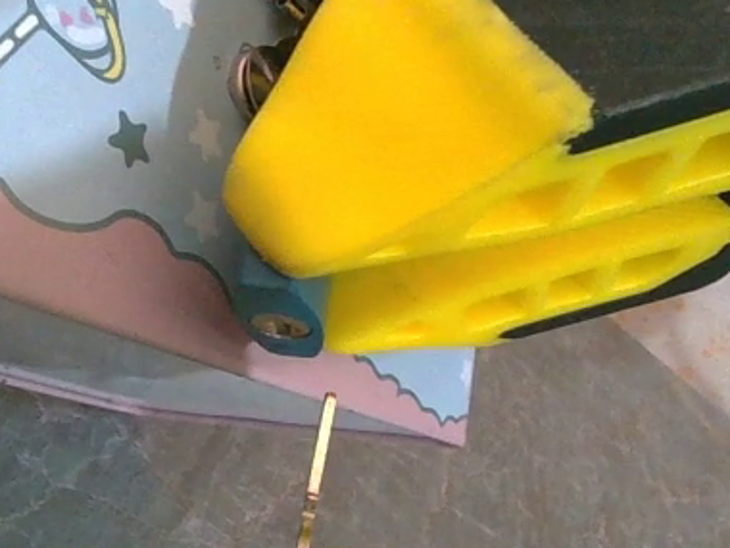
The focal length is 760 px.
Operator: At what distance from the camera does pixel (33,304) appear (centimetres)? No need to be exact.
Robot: 8 centimetres
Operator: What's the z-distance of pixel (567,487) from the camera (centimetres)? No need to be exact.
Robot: 37 centimetres
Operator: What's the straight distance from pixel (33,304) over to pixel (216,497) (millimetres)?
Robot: 168 millimetres
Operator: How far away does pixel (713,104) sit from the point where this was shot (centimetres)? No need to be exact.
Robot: 8 centimetres
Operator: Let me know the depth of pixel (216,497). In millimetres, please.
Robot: 233 millimetres
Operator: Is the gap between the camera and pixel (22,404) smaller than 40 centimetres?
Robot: yes
